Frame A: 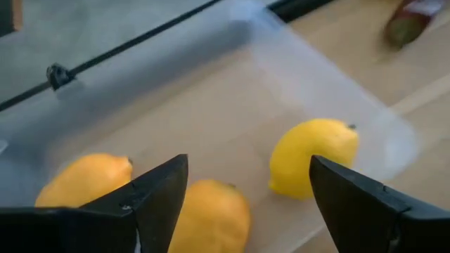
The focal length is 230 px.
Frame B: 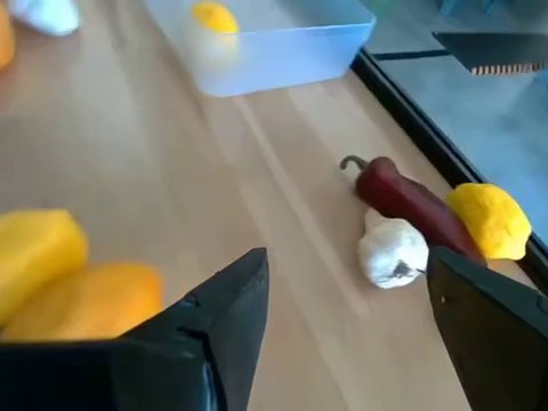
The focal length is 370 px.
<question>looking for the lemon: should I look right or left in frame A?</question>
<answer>right</answer>
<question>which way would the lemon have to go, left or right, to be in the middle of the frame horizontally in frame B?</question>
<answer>left</answer>
